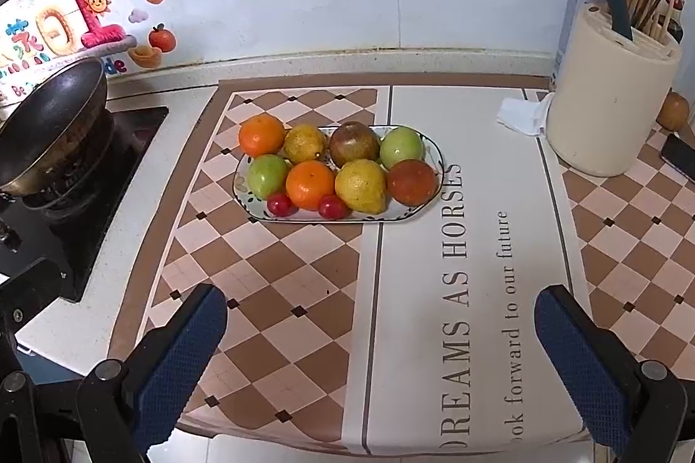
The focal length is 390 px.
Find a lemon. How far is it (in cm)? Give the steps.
Pixel: (359, 184)
Edge pixels: (360, 159), (360, 211)
Span in the image = 211 - 159 = 52 px
Physical span ≈ 6.0 cm
Distance = focal length · physical span / span in the image = 390 · 6.0 / 52 = 45.0 cm
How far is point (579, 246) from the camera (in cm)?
43.0
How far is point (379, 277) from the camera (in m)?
0.43
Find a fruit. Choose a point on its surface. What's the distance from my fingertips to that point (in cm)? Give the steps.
Where the fingertips would meet: pixel (382, 284), depth ≈ 12.9 cm
Fruit: pixel (400, 145), depth ≈ 47.4 cm
Forward = object depth - fingertip depth = 47.4 - 12.9 = 34.5 cm
Right of the fingertips ≈ 2.5 cm
Down from the fingertips ≈ -7.8 cm
Distance = √(forward² + right² + down²) = √(34.5² + 2.5² + (-7.8)²) = 35.5 cm
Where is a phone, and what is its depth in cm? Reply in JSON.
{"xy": [681, 156], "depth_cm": 49.2}
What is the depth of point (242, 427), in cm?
32.6
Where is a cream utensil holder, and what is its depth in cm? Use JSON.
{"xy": [616, 82], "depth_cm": 38.2}
